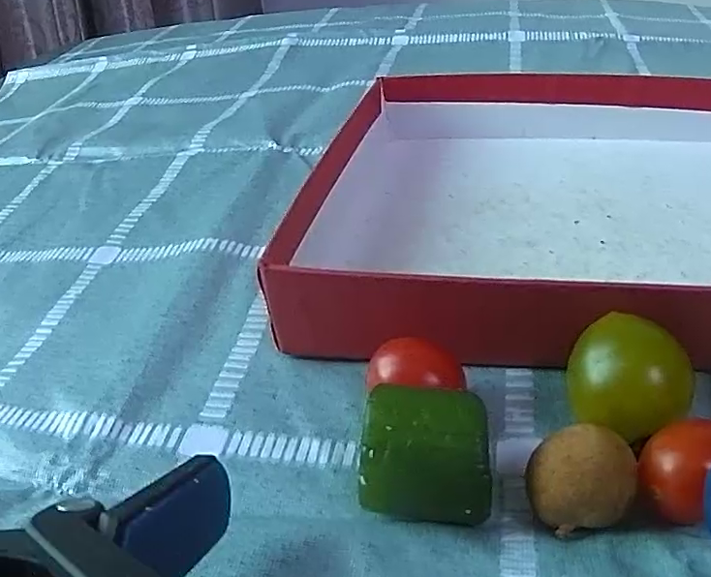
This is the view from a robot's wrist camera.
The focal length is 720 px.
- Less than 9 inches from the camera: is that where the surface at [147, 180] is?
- no
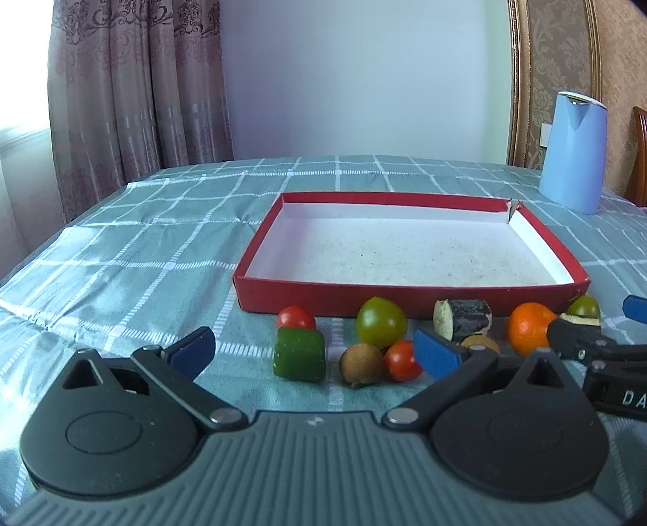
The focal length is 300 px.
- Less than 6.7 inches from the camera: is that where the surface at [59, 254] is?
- no
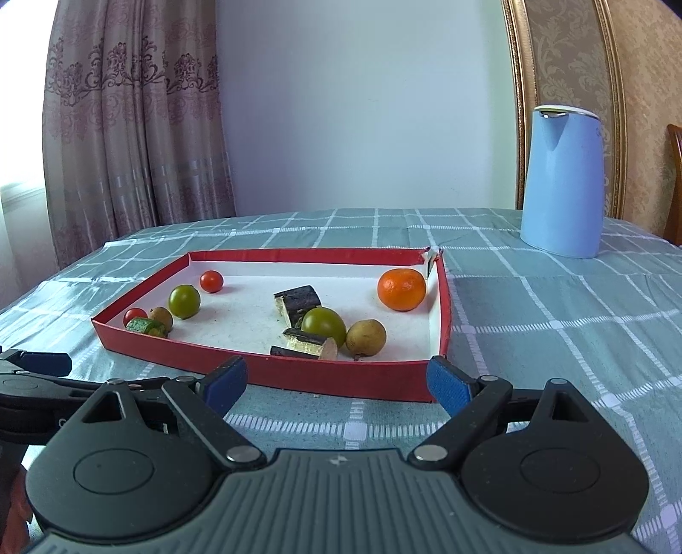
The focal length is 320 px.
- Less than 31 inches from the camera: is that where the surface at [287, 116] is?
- no
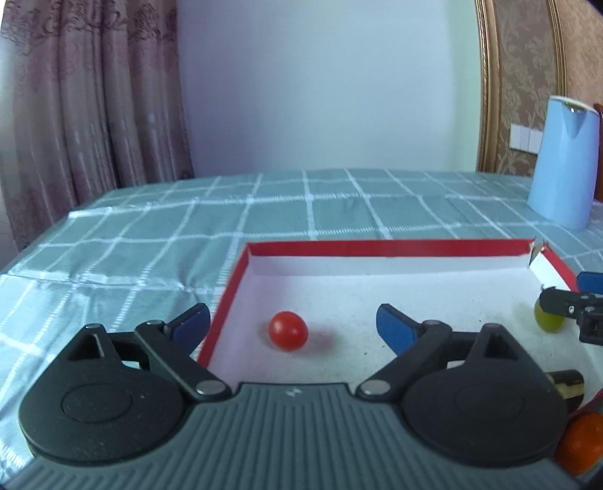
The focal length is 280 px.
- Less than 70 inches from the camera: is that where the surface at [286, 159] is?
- yes
